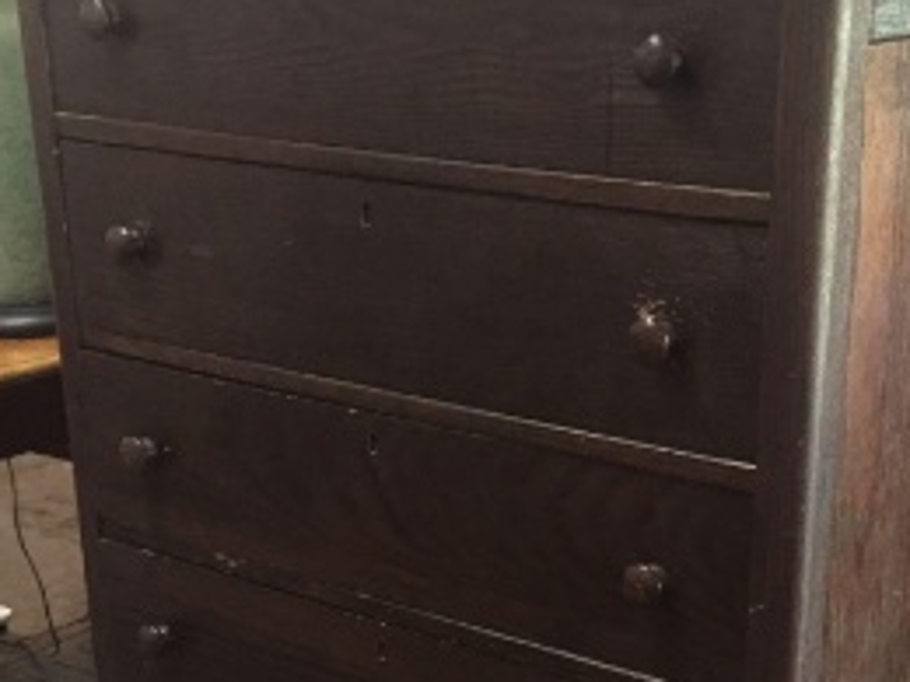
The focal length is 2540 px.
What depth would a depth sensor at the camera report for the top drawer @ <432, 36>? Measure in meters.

around 1.93m

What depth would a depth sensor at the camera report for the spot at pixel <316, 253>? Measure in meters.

around 2.07m

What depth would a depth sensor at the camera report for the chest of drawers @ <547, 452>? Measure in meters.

around 1.99m

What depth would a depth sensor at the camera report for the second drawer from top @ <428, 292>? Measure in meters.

around 2.01m

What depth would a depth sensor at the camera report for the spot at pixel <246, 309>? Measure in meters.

around 2.14m

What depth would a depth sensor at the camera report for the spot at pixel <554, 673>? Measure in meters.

around 2.07m

